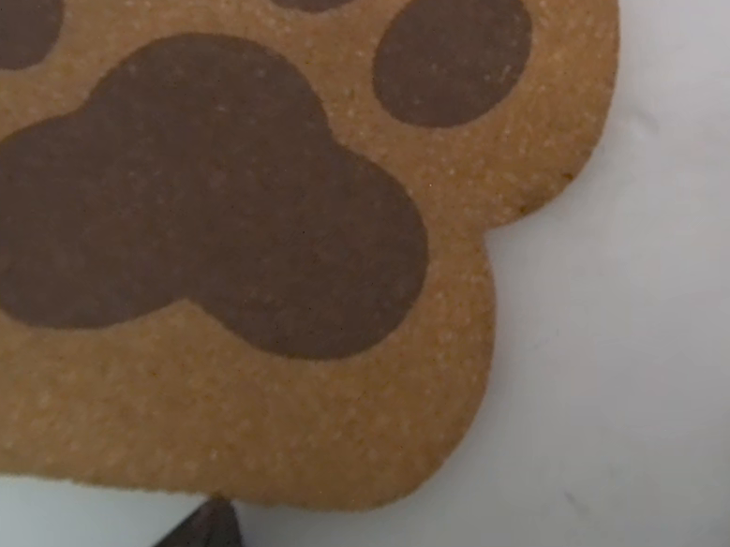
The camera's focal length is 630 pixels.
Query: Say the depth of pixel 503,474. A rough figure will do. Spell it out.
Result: one hundred millimetres
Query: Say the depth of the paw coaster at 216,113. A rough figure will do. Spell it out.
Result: one hundred three millimetres
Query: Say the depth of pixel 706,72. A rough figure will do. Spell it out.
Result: eighty-seven millimetres
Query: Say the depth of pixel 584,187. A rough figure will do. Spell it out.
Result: ninety-four millimetres
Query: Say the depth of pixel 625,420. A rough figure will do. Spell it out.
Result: ninety-five millimetres
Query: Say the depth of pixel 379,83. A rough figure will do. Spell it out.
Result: ninety-six millimetres
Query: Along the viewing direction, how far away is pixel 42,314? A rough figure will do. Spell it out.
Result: one hundred thirteen millimetres
